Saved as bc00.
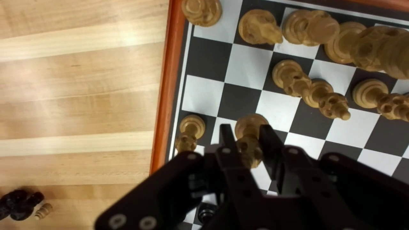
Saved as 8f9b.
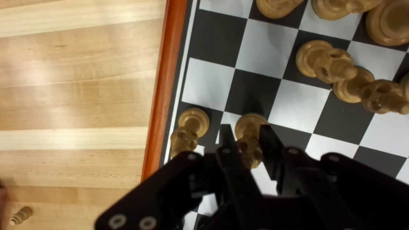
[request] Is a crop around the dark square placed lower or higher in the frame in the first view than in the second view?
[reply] lower
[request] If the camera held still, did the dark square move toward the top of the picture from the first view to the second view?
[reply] yes
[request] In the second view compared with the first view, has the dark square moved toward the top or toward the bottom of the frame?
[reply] toward the top
